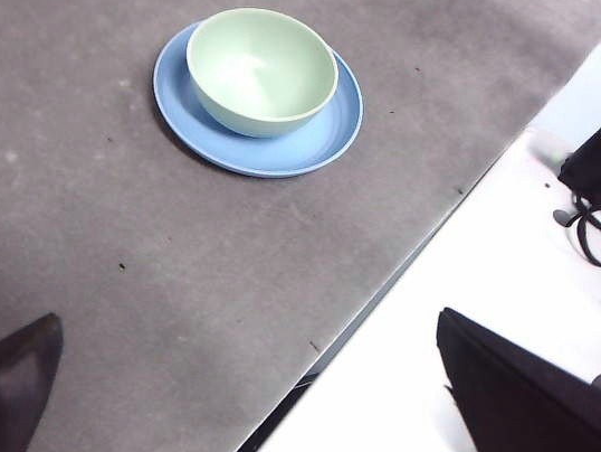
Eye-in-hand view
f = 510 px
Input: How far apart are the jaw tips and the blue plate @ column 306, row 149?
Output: Distance from the claw tips to the blue plate @ column 306, row 149 is estimated at 0.364 metres.
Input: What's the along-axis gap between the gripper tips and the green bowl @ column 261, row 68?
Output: Depth-wise, along the approach, the green bowl @ column 261, row 68 lies in front of the fingers by 0.423 metres.
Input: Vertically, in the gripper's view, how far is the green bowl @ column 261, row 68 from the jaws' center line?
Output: In the end effector frame, the vertical misalignment between the approach axis and the green bowl @ column 261, row 68 is 0.018 metres up.
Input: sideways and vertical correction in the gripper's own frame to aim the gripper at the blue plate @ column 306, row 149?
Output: Aligning the claw with the blue plate @ column 306, row 149 in the gripper frame takes 0.050 metres right and 0.048 metres down.
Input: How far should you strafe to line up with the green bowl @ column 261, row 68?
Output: The left-right offset of the green bowl @ column 261, row 68 with respect to the end effector is 0.009 metres right.
